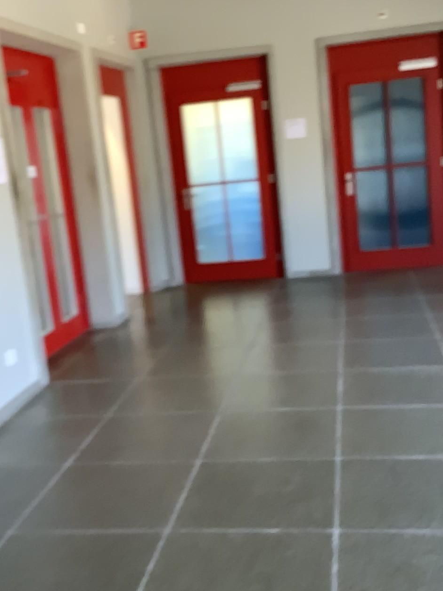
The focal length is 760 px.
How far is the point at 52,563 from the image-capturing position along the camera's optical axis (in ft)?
9.74

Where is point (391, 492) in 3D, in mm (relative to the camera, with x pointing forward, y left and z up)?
(3260, -723, -833)

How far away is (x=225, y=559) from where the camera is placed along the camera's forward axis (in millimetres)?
2873

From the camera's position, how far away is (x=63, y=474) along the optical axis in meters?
3.75

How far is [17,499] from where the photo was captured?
3.54 m

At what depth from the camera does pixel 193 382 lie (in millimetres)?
4999

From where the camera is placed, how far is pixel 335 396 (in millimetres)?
4457

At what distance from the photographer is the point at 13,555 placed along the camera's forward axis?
10.0 feet

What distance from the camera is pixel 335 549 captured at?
2.87m

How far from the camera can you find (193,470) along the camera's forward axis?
366cm

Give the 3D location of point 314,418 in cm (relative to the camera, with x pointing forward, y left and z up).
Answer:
(417, -51, -67)

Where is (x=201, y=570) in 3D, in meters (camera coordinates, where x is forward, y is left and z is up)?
(2.82, 0.07, -1.00)
